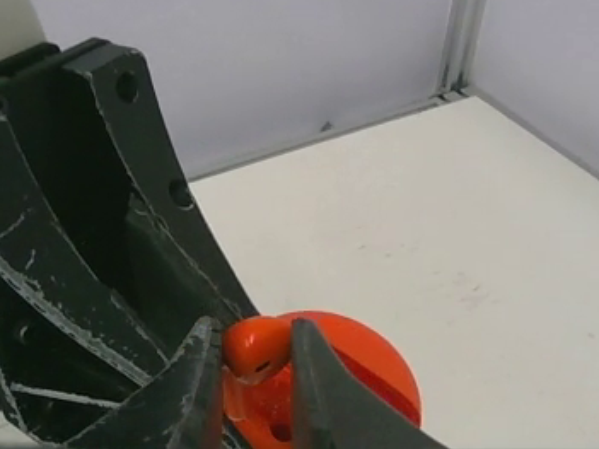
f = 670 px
How far are the point at <62, 344> and the point at <591, 284> from each other, in cm? -> Roughly 54.4 cm
Estimate the distance between the camera and the point at <62, 344>. In cm, please. -> Roughly 18.1 cm
Give me the range from the camera to the point at <548, 82>. In cm, please. -> Roughly 79.3 cm
